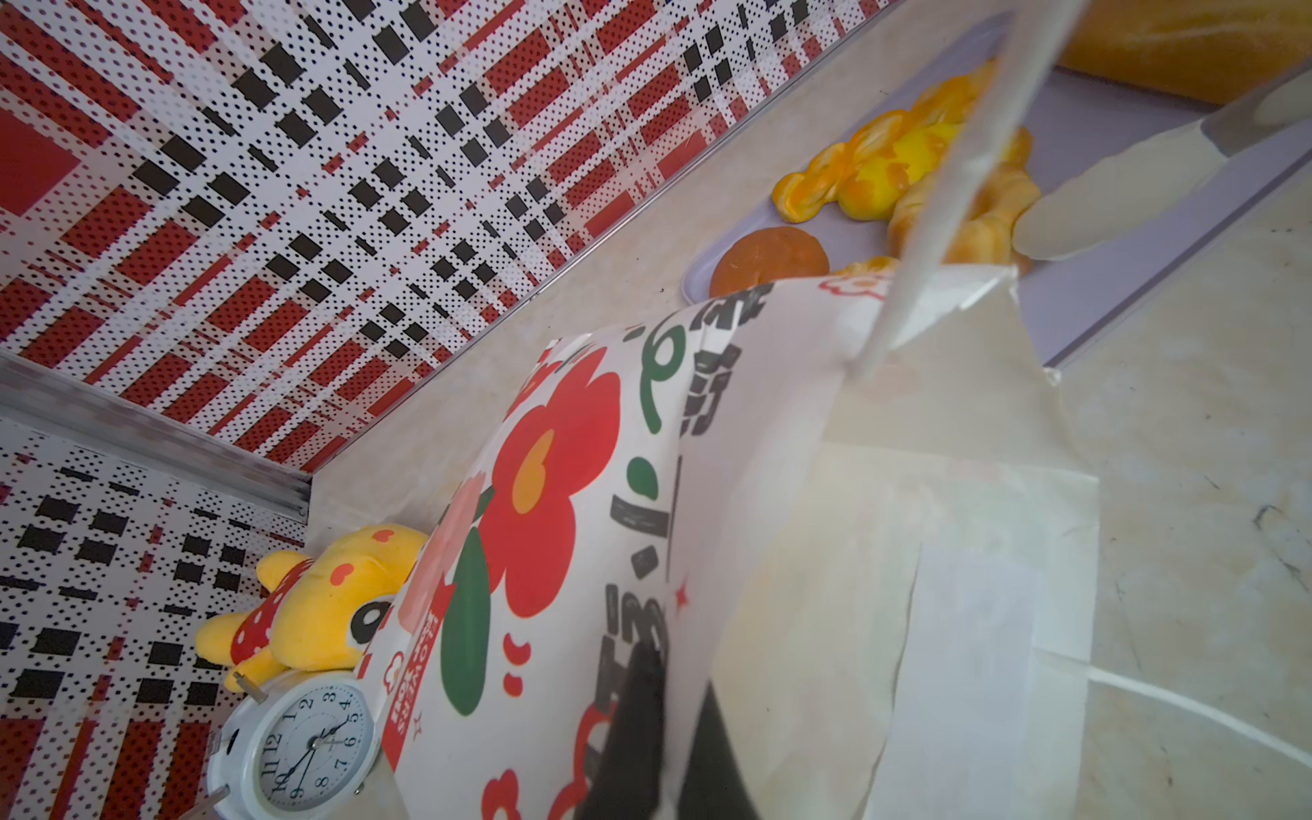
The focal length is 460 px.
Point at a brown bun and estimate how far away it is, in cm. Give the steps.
Position in the image: (772, 254)
Edge pixels: (716, 268), (821, 246)
Size in the image = √((821 − 716)² + (268 − 246)²) = 107 px
Physical size ≈ 7.9 cm
Depth = focal length × physical size / size in the image = 460 × 7.9 / 107 = 34.0 cm
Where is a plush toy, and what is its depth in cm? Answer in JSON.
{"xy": [311, 627], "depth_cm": 31.4}
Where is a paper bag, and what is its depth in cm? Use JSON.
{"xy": [685, 436], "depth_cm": 10.6}
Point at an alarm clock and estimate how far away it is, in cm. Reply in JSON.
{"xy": [294, 756], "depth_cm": 29.7}
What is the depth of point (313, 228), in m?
0.459
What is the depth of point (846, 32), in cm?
57.2
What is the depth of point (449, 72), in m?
0.434
